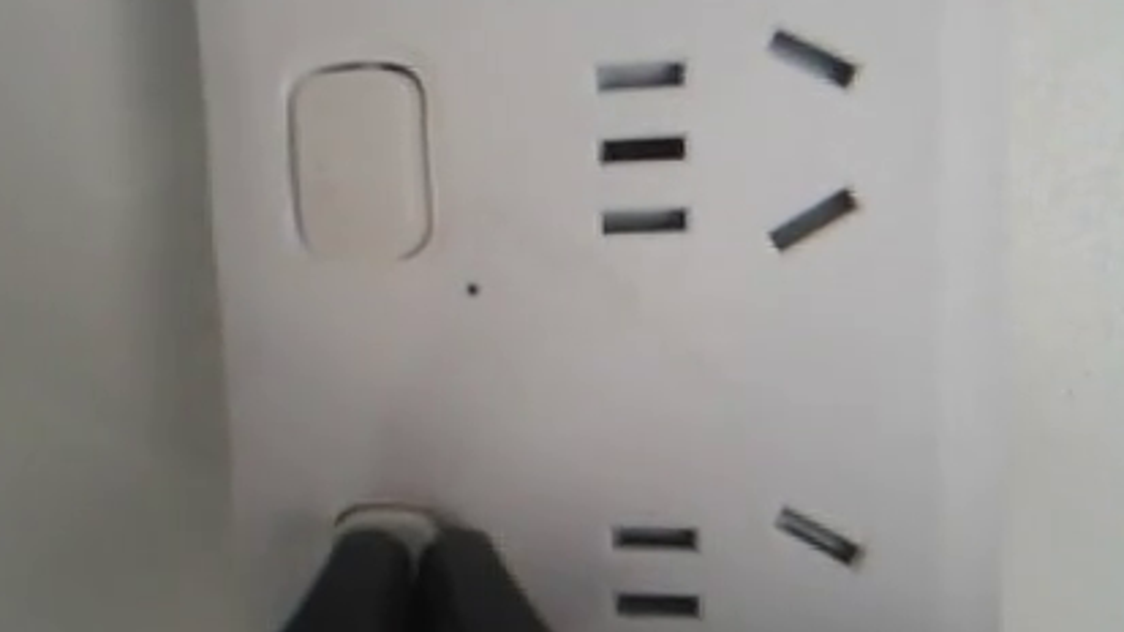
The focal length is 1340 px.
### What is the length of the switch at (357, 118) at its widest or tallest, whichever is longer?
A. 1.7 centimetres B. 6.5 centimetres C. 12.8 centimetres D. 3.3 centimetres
A.

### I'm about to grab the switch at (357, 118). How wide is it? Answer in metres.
0.012 metres

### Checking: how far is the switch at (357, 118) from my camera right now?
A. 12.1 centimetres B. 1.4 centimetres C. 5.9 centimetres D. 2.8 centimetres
A.

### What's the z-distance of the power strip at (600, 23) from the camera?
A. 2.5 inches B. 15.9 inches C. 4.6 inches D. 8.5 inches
C.

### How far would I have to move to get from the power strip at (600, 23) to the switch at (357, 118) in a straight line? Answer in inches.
0.9 inches

